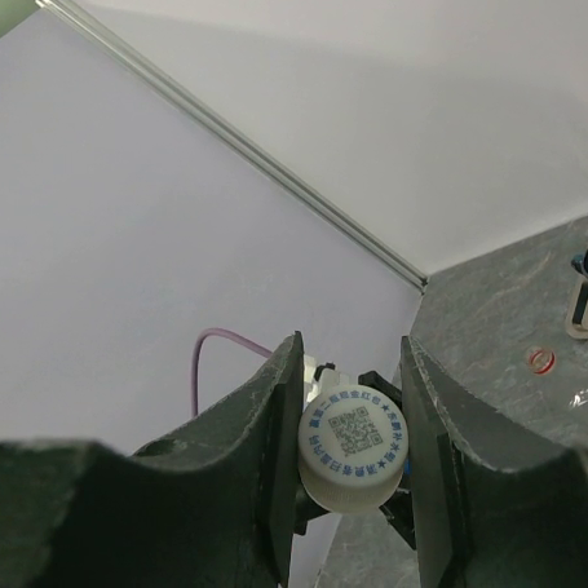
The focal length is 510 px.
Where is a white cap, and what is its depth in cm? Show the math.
Position in the image: (353, 440)
Edge pixels: (353, 385), (353, 512)
Size in the image = 512 - 385 = 127 px
Actual size: about 2.8 cm
Depth = focal length * actual size / size in the image = 510 * 2.8 / 127 = 11.2 cm
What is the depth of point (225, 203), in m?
1.007
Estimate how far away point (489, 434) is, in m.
0.079
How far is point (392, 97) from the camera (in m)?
0.831
